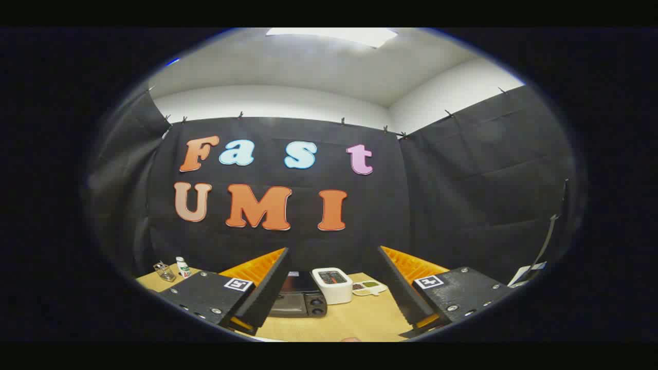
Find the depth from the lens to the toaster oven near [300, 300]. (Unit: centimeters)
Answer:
Roughly 39 centimeters.
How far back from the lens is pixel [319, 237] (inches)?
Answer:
I'd estimate 36 inches.
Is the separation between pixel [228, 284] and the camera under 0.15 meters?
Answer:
yes
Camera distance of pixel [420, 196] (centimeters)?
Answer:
It's 107 centimeters away.
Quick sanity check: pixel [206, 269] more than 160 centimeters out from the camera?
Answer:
no
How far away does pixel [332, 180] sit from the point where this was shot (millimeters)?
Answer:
Looks like 1004 millimeters.
